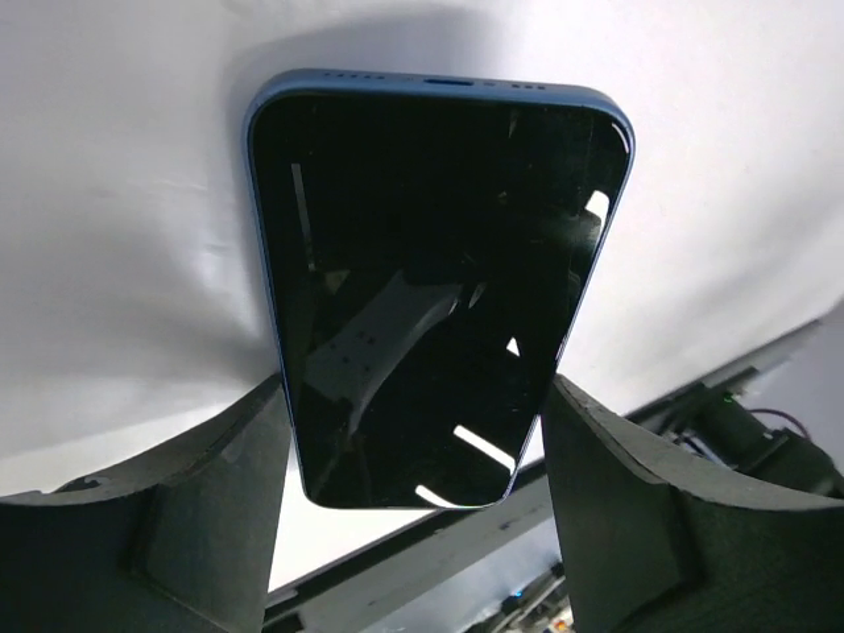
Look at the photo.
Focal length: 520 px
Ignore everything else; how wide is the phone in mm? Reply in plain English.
70 mm, roughly.
